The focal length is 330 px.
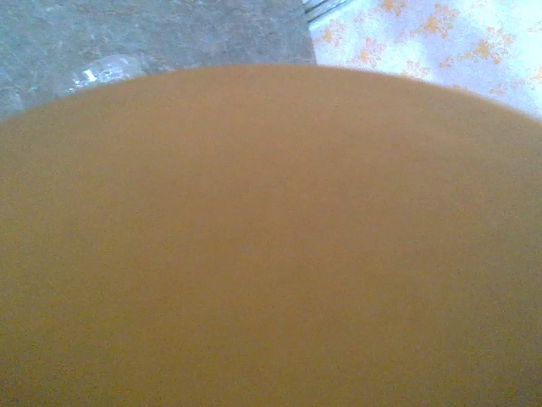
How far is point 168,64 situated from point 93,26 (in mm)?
79

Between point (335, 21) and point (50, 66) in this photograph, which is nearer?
point (50, 66)

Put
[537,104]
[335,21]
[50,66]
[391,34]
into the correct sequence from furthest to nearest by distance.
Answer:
[335,21]
[391,34]
[537,104]
[50,66]

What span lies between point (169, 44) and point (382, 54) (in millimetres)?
435

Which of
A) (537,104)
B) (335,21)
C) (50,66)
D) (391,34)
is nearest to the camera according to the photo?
(50,66)

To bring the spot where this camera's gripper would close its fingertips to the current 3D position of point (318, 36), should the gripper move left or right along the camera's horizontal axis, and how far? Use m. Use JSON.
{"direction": "right", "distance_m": 0.109}

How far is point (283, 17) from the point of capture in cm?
57.7

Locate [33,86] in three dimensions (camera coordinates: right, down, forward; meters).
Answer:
(-0.173, -0.088, 0.245)

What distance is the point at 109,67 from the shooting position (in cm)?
23.4

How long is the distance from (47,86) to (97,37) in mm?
72

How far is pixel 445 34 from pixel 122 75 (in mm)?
559

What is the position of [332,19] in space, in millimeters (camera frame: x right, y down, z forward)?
(134, -377, 677)

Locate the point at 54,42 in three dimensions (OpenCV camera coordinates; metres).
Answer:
(-0.169, -0.128, 0.262)

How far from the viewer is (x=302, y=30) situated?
0.631m

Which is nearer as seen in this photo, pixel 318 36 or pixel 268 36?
pixel 268 36

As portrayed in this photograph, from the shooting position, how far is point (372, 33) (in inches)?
24.94

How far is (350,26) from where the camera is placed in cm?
65.8

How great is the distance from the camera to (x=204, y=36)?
405 millimetres

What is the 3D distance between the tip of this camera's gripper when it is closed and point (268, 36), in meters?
0.526

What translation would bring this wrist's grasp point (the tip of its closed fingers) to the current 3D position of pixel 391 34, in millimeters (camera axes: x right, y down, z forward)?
(231, -350, 520)

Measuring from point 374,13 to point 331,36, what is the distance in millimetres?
92

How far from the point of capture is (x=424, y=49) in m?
0.584

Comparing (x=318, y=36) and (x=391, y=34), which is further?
(x=318, y=36)

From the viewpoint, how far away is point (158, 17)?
0.352 metres

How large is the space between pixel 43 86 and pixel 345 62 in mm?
571

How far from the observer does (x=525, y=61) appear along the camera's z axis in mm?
505
